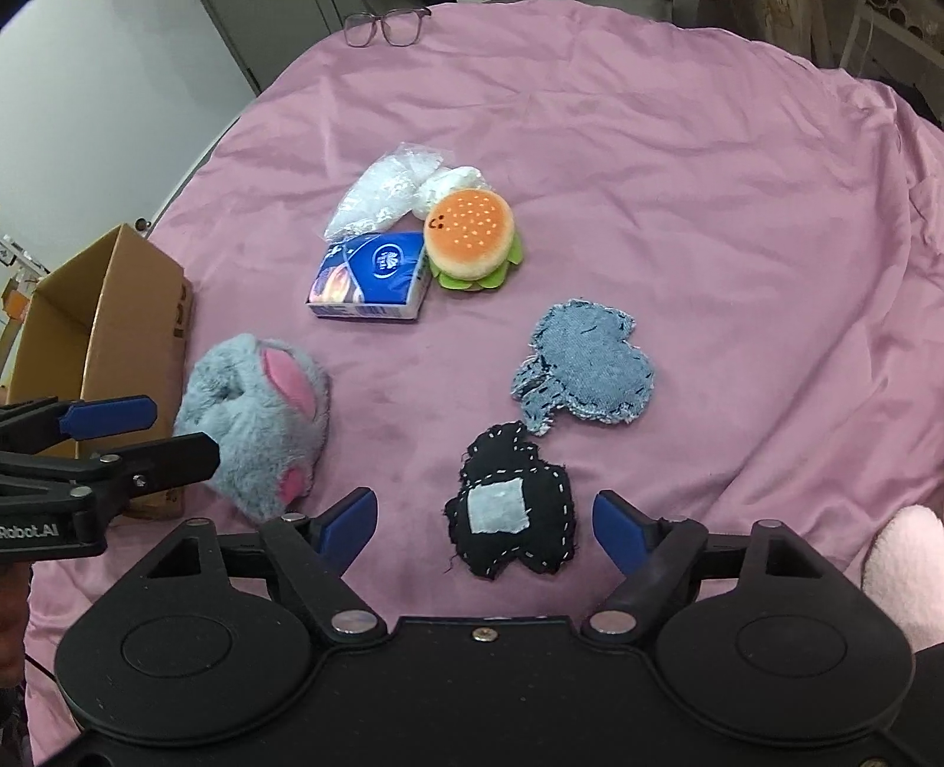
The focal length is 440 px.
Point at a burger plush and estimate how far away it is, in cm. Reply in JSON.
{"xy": [470, 235], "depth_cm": 22.3}
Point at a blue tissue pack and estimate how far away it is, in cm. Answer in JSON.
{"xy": [369, 275], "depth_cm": 24.1}
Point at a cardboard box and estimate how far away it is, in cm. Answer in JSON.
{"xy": [112, 299], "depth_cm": 20.9}
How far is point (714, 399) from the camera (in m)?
0.190
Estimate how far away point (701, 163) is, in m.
0.250
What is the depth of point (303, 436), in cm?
20.9
